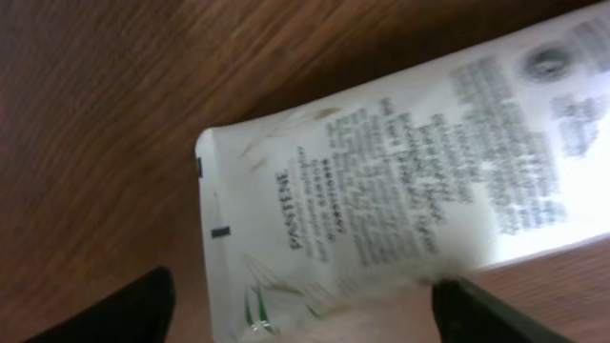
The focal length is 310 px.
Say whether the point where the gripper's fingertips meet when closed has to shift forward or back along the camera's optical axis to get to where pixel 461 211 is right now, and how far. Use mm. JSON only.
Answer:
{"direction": "back", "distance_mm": 18}

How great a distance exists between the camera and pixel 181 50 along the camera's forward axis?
0.11 m

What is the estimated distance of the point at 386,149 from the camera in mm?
82

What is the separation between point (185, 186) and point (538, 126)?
0.13 metres

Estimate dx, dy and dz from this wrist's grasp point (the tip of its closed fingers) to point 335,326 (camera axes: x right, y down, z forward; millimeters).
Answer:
(15, 38, 48)

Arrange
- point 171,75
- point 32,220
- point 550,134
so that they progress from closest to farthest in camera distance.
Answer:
point 550,134 → point 171,75 → point 32,220

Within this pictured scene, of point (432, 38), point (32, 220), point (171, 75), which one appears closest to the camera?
point (432, 38)

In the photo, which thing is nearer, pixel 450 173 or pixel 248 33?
pixel 450 173

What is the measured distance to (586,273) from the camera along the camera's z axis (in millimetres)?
106

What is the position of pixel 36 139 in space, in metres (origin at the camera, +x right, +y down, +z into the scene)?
(-0.128, -0.015, 0.147)

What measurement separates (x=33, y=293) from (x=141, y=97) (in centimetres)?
17.1

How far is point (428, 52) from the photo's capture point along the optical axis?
9.4 cm

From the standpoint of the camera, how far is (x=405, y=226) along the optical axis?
0.08 meters

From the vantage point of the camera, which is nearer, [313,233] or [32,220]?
[313,233]

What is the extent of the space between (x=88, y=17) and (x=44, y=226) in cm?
12.1

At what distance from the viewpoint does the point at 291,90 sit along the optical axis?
10.8 cm

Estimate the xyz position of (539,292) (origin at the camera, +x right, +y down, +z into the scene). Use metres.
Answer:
(0.087, 0.045, 0.113)

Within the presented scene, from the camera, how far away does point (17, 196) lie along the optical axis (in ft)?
0.55

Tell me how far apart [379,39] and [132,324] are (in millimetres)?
103

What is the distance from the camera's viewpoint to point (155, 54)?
11.6 centimetres

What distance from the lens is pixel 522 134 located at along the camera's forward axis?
7.3 cm

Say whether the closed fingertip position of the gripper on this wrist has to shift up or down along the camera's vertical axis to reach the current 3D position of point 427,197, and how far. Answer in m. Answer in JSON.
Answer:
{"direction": "up", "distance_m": 0.028}

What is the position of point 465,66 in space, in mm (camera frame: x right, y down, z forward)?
(43, -27, 80)

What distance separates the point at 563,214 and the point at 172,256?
0.507 ft

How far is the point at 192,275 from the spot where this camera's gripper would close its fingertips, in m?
0.08

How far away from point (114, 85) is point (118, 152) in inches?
1.19

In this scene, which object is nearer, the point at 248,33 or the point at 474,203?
the point at 474,203
